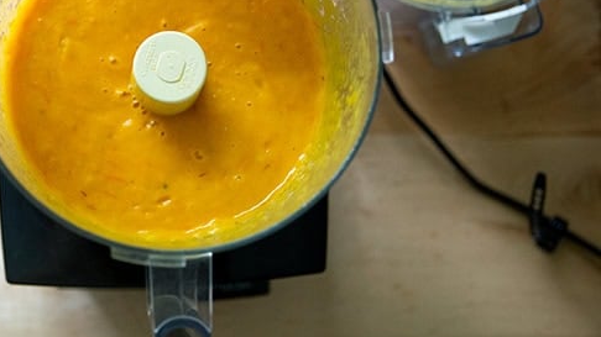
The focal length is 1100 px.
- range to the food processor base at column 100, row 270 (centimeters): 66
